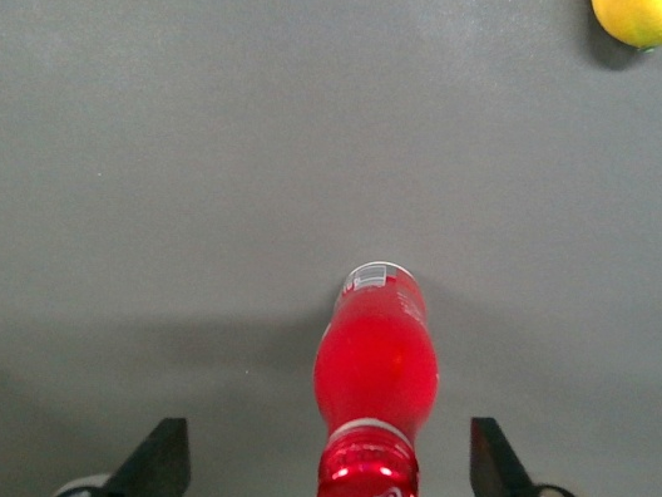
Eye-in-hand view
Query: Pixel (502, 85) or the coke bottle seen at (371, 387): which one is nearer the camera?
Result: The coke bottle seen at (371, 387) is closer to the camera.
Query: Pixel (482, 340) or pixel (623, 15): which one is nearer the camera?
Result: Pixel (623, 15) is closer to the camera.
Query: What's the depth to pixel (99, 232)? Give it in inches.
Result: I'd estimate 12.0 inches.
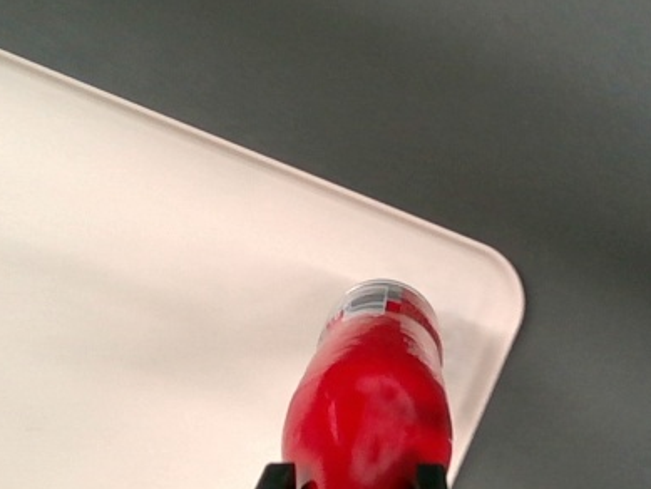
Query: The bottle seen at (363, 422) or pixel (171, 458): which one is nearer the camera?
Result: The bottle seen at (363, 422) is closer to the camera.
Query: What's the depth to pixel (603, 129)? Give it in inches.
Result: I'd estimate 14.1 inches.
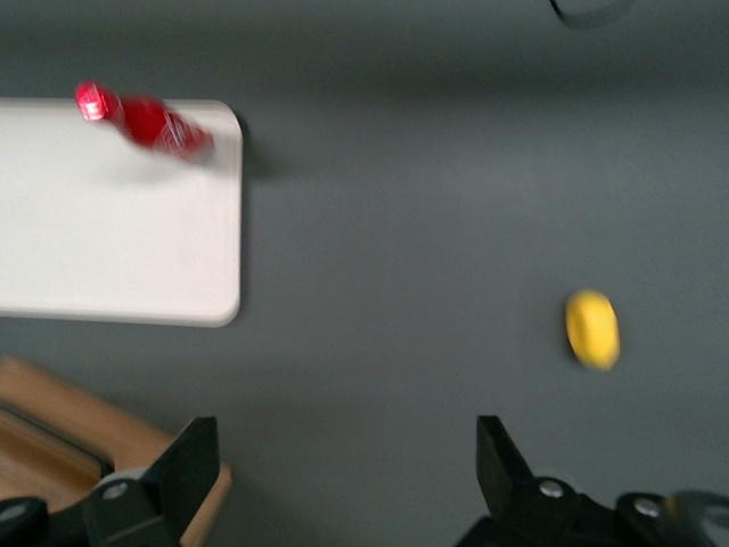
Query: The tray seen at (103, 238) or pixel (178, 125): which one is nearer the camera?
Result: Pixel (178, 125) is closer to the camera.
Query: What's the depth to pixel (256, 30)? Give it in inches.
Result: I'd estimate 21.1 inches.
